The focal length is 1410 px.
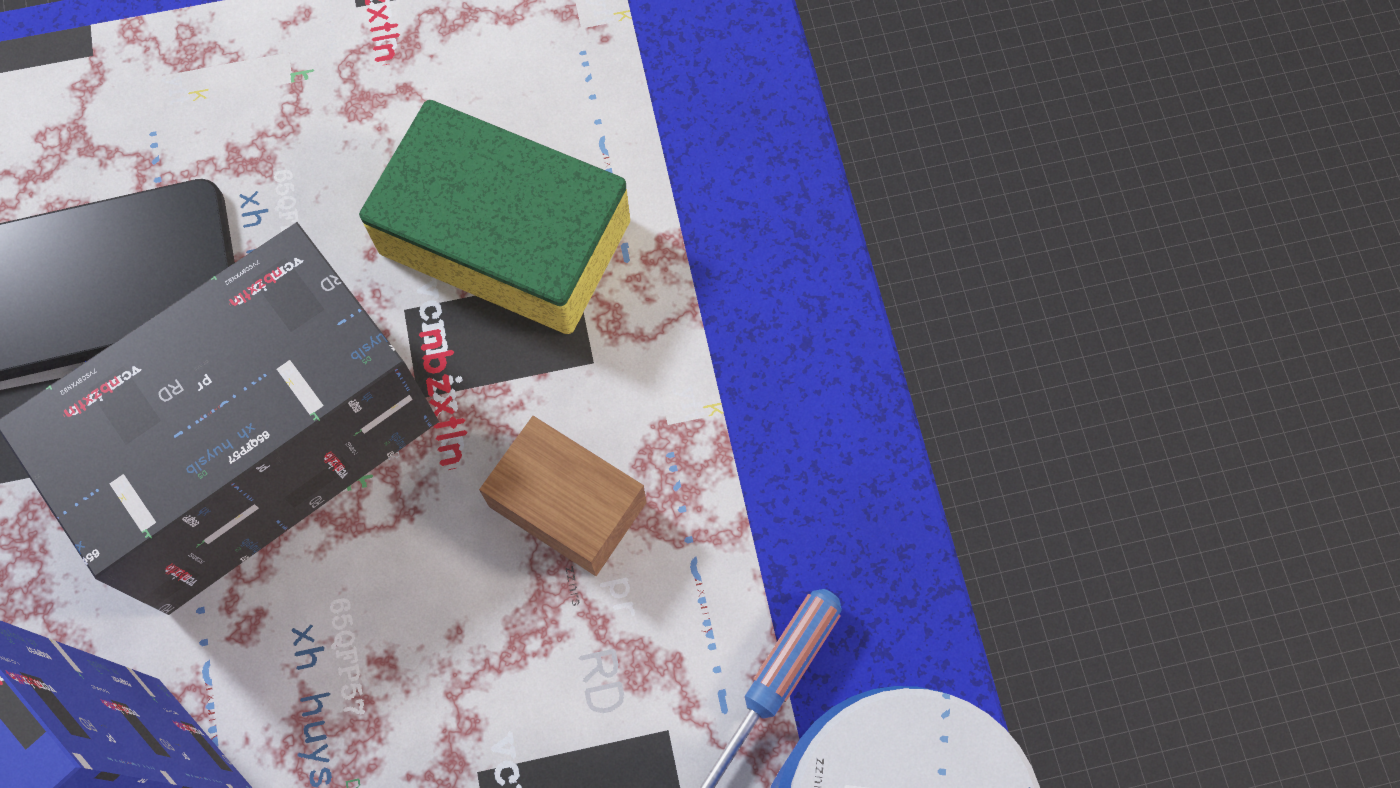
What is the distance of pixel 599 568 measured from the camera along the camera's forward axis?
555 millimetres

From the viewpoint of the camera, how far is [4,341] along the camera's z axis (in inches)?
22.95

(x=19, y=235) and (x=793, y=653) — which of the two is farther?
(x=19, y=235)

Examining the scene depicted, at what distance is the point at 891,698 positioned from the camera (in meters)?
0.396

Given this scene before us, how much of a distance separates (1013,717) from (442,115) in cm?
101.9

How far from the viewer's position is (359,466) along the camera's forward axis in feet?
1.839

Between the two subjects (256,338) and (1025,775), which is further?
(256,338)

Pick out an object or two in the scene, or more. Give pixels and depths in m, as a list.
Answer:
- sponge [497, 215]: 0.569 m
- box [218, 424]: 0.504 m

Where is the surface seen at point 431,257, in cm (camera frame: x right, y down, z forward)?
(-10.9, -5.6, 57.5)

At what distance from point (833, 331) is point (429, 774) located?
240mm

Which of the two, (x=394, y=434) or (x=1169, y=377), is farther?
(x=1169, y=377)

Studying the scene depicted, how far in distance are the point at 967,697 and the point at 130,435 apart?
325 mm

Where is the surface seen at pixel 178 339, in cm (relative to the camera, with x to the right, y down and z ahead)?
(-19.0, -2.0, 51.5)

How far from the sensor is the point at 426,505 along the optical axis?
56.8 cm

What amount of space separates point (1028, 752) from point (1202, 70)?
815mm

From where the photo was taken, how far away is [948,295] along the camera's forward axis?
5.093 ft

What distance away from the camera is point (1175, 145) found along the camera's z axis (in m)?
1.611

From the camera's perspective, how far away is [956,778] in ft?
1.276
